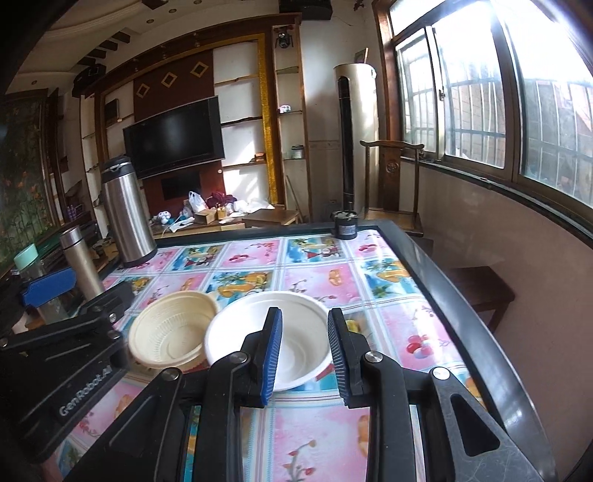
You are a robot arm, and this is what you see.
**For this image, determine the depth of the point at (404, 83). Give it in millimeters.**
1469 mm

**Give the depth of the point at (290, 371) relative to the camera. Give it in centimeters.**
24.9 cm

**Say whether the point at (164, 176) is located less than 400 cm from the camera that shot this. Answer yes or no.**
Yes

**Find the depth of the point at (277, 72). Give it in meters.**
1.699 m

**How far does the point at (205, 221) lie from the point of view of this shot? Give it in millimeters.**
2025 mm

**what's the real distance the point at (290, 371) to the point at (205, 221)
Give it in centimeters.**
204.8 cm

